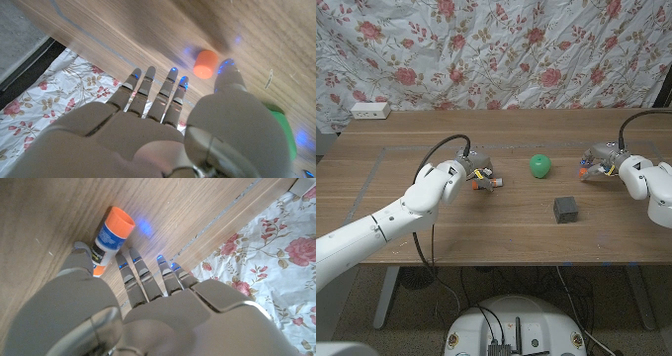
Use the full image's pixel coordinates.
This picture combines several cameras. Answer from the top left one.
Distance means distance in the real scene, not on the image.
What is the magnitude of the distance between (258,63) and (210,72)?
0.052m

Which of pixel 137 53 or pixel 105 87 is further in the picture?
pixel 105 87

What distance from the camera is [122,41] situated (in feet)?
0.746

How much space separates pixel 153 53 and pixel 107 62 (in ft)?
0.792

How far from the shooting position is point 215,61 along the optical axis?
144 mm

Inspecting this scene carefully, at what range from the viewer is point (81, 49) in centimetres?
39.7

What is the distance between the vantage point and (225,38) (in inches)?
4.84

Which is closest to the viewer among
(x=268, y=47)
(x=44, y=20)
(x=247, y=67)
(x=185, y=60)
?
(x=268, y=47)

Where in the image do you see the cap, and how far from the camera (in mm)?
(205,62), 140 mm

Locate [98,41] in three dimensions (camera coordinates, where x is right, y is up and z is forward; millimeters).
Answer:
(-152, 120, 275)

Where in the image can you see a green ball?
(287, 130)

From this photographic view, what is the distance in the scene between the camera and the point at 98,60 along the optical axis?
0.407 m

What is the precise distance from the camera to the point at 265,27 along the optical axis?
0.324 ft

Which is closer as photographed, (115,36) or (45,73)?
(115,36)

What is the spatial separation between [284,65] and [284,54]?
14 mm

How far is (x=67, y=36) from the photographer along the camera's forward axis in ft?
1.158

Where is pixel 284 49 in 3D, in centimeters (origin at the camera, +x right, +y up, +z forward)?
(11.9, 3.8, 10.6)

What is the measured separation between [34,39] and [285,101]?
0.779 metres

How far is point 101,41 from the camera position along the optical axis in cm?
26.9
